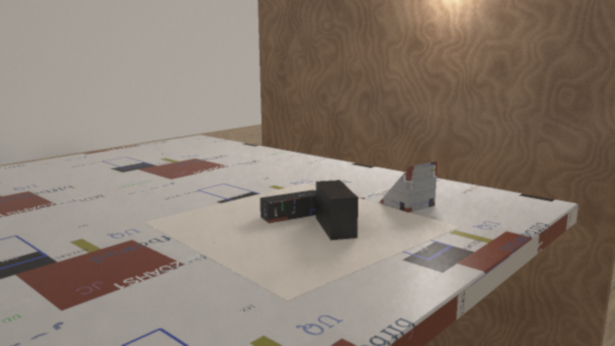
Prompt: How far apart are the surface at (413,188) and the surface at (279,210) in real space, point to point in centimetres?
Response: 18 centimetres.

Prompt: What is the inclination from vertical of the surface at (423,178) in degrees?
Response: 0 degrees.

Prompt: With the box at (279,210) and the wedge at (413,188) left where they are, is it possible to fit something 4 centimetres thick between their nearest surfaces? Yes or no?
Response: Yes.

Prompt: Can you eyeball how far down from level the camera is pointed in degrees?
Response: 14 degrees.

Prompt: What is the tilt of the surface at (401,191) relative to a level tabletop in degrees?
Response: 90 degrees.

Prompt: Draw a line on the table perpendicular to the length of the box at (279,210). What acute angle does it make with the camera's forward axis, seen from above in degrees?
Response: 27 degrees.

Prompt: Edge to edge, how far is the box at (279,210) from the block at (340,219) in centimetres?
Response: 1 centimetre.

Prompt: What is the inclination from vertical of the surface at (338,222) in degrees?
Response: 0 degrees.

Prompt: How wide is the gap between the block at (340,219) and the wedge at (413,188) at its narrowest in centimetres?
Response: 8 centimetres.

